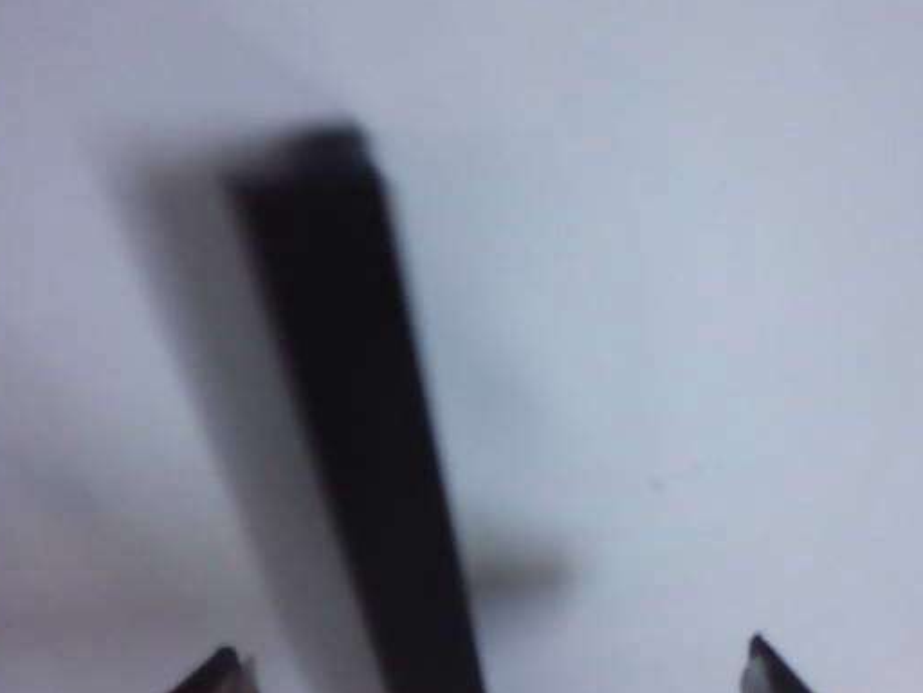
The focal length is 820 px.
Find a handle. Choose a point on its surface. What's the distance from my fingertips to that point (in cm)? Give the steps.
Where the fingertips would meet: at (488, 669), depth ≈ 9.5 cm
Handle: at (363, 446), depth ≈ 11.0 cm
Ahead = object depth - fingertip depth = 11.0 - 9.5 = 1.5 cm
Right of the fingertips ≈ -1.8 cm
Down from the fingertips ≈ -2.4 cm
Straight-line distance = sqrt(ahead^2 + right^2 + down^2) = sqrt(1.5^2 + (-1.8)^2 + (-2.4)^2) = 3.4 cm
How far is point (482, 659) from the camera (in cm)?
13.7
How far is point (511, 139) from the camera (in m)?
0.088
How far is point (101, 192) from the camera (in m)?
0.088
